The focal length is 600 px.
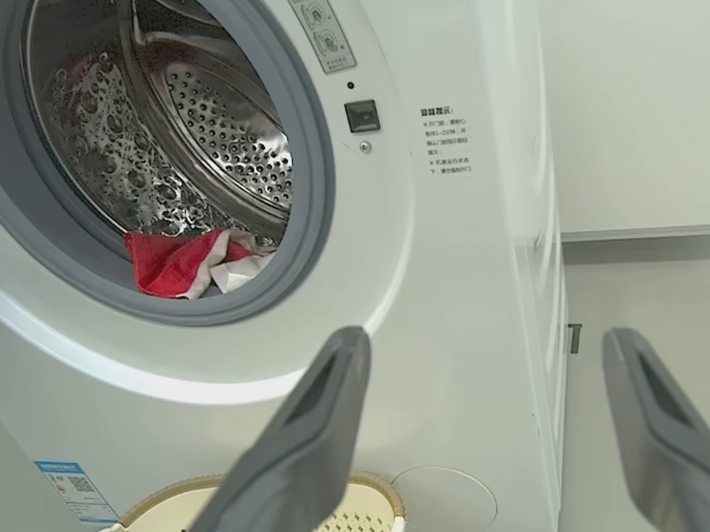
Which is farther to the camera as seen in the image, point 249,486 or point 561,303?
point 561,303

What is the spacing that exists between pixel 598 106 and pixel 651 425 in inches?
37.52

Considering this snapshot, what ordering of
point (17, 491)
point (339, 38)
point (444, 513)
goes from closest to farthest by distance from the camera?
point (339, 38)
point (444, 513)
point (17, 491)

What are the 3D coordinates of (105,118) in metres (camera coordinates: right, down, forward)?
(-0.303, -0.179, 0.815)

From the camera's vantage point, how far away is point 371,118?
1.383 ft

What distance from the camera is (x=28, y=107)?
1.949 ft

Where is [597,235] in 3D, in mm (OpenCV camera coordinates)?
(426, -61, 1023)

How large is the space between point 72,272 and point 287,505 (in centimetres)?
55.4

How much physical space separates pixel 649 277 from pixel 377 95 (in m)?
0.782

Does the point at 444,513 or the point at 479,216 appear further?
the point at 444,513

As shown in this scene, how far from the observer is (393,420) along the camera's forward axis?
523 mm

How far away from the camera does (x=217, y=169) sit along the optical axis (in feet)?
2.911

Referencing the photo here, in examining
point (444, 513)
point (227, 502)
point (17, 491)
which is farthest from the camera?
point (17, 491)

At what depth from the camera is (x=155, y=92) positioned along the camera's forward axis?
34.86 inches

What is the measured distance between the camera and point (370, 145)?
1.411 feet

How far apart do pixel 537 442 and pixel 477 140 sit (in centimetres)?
26.9

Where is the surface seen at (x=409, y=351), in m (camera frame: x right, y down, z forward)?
(0.042, 0.068, 0.481)

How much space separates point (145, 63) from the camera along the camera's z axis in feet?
2.835

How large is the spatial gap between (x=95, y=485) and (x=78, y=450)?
5.6 centimetres

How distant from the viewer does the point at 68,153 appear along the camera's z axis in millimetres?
642

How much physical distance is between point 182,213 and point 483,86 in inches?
22.34

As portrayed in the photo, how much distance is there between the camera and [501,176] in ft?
1.293

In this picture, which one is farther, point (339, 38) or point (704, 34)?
point (704, 34)
